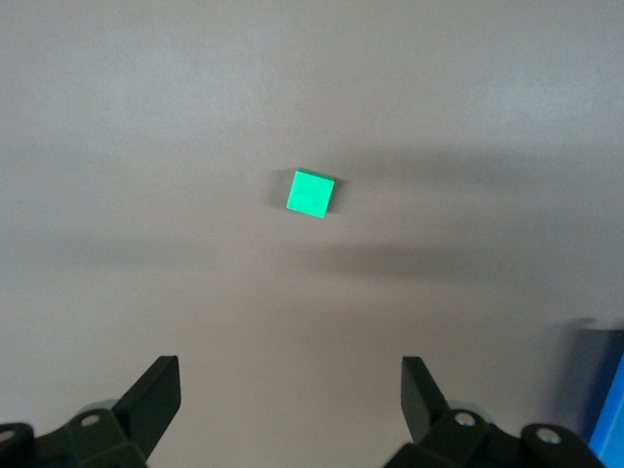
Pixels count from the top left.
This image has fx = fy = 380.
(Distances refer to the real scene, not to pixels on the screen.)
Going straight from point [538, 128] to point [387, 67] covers 15 cm.
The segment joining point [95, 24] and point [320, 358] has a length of 39 cm.
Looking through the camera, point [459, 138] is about 35 cm away.
